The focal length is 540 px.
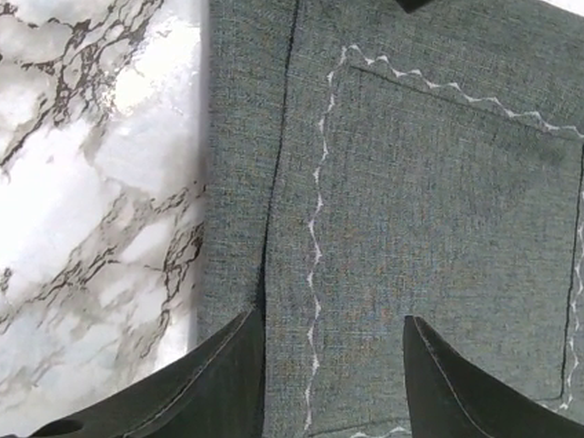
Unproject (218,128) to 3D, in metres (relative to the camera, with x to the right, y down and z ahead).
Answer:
(-0.028, -0.034, 0.214)

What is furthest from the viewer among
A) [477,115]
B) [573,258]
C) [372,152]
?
[573,258]

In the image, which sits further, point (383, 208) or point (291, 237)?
point (383, 208)

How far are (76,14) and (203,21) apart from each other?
0.045m

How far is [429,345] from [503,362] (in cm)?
19.9

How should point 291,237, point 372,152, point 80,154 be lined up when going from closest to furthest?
point 80,154 → point 291,237 → point 372,152

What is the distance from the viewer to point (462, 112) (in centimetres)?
27.1

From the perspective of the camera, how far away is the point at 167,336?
0.220 meters

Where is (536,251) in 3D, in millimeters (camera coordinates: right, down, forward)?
(137, 18, 289)

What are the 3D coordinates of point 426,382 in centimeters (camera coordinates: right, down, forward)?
(2.5, 3.0, 9.6)

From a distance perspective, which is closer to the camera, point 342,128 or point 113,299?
point 113,299

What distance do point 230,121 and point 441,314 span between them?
14.1 centimetres

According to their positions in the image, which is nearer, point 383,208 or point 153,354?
point 153,354

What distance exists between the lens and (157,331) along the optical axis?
0.719 feet

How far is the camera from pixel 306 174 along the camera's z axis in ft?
0.769

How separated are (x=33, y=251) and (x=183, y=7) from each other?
0.108 m

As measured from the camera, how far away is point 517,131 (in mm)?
282

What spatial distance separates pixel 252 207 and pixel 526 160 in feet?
0.527

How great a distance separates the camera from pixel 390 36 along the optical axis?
25.0cm

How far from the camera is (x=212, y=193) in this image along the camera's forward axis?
21.5 cm

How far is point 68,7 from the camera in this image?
20.5cm

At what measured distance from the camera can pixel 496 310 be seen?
28.0cm

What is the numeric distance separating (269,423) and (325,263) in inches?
2.81
